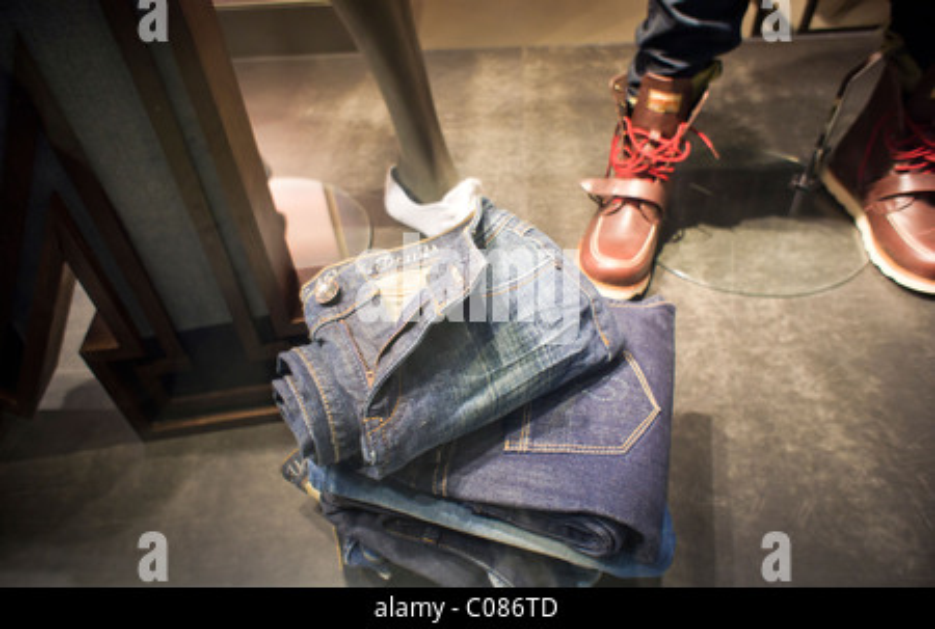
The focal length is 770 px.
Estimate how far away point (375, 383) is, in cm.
63.4
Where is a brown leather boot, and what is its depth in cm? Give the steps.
Pixel: (638, 181)
Edges: (603, 293), (670, 77)
Span in pixels = sqrt((670 - 603)^2 + (293 - 77)^2) = 226 px
Real span ≈ 29.3 cm
Distance = focal length * real span / span in pixels = 770 * 29.3 / 226 = 99.8 cm
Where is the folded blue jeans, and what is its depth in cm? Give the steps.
Pixel: (557, 466)
Edges: (300, 482), (670, 428)
Span in pixels = sqrt((670 - 300)^2 + (482 - 428)^2) = 374 px
Real span ≈ 32.9 cm
Distance = focal length * real span / span in pixels = 770 * 32.9 / 374 = 67.7 cm
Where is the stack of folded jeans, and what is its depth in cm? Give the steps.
Pixel: (485, 412)
Edges: (306, 320), (663, 499)
Span in pixels = sqrt((663 - 306)^2 + (499 - 320)^2) = 399 px
Real span ≈ 35.3 cm
Distance = focal length * real span / span in pixels = 770 * 35.3 / 399 = 68.1 cm
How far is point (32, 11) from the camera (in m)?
0.627
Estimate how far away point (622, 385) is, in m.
0.717
